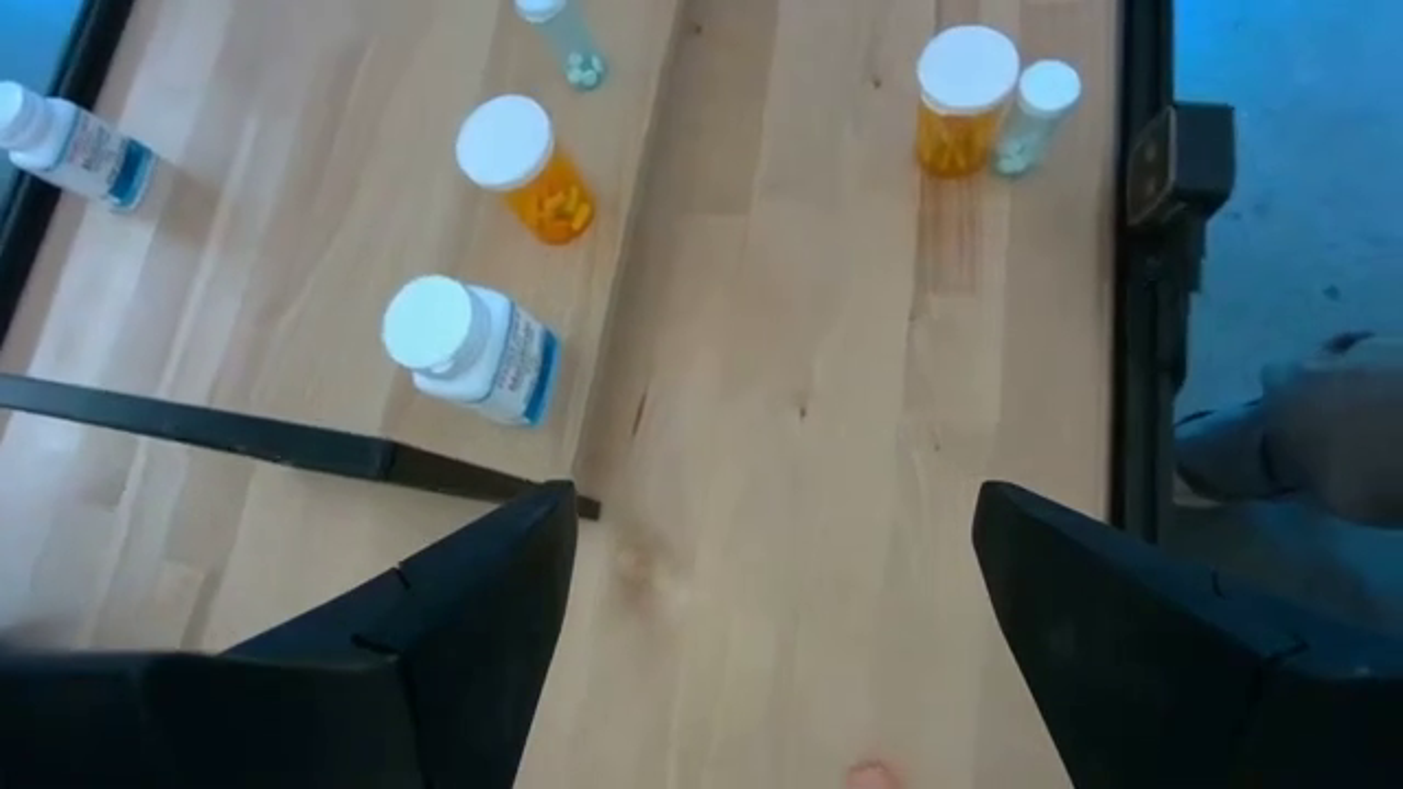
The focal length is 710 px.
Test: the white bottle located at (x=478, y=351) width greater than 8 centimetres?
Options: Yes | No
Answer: No
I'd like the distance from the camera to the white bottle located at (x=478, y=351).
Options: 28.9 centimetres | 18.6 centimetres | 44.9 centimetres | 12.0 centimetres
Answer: 28.9 centimetres
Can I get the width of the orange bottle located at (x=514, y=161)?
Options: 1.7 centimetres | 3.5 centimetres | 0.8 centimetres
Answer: 3.5 centimetres
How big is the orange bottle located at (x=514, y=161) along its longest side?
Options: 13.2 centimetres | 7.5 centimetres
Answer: 7.5 centimetres
